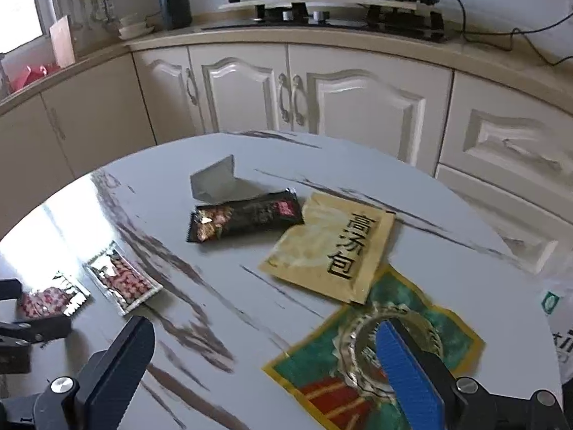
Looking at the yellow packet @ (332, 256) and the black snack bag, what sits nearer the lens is the yellow packet.
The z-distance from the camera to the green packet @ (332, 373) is 16 centimetres.
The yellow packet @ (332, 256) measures 7 centimetres across.
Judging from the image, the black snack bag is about 10 centimetres long.
